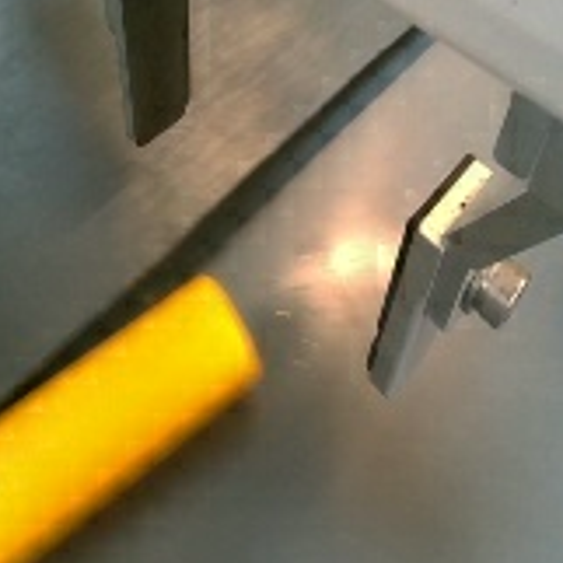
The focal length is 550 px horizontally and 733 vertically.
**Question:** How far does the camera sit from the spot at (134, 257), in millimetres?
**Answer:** 197

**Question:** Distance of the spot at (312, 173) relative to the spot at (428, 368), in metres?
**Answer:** 0.082

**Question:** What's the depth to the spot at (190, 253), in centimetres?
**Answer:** 21.3

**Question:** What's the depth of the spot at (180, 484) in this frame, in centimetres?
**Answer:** 16.8

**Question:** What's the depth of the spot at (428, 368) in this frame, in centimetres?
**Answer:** 19.0

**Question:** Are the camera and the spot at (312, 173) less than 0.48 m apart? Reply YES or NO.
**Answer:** YES

